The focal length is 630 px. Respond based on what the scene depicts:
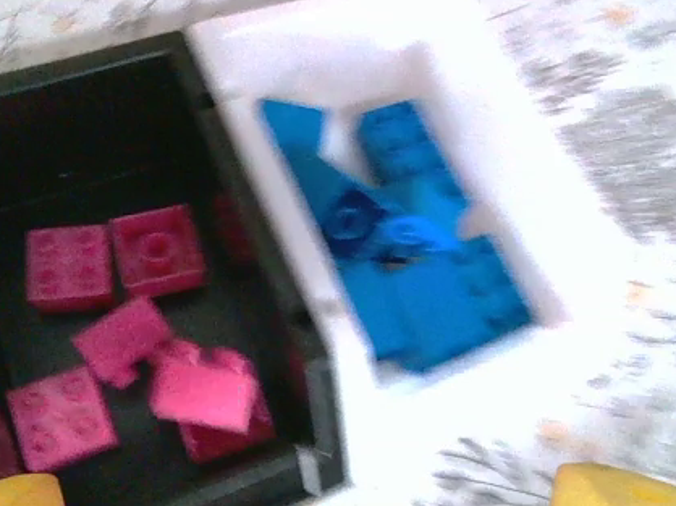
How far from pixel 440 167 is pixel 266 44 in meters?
0.103

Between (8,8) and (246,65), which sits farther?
(8,8)

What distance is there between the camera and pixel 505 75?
26.4 centimetres

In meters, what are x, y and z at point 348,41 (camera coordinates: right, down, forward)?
(0.004, -0.092, 0.277)

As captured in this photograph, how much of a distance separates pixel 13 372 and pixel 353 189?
0.155 metres

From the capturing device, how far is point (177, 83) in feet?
0.778

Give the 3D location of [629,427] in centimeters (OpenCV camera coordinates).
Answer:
(13.6, 8.2, 29.9)

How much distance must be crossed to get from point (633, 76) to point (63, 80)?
321 mm

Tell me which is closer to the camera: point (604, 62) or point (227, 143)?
point (227, 143)

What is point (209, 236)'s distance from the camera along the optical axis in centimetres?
27.2

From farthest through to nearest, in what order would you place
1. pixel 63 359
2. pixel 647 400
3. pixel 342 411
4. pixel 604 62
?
pixel 604 62, pixel 647 400, pixel 63 359, pixel 342 411

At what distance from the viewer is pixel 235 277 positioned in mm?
253

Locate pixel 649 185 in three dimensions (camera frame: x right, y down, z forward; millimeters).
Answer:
(170, -37, 357)

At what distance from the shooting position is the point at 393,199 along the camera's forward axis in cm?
26.3

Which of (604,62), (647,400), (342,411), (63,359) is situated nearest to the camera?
(342,411)

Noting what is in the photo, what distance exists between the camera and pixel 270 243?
8.42 inches

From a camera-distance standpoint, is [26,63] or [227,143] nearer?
[227,143]

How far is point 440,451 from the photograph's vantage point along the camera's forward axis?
27.7 cm

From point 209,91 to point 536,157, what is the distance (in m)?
0.131

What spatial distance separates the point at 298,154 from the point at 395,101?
0.083 m

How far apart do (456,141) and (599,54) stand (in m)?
0.144

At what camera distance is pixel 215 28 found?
0.244 meters

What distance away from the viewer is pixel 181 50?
0.778 feet
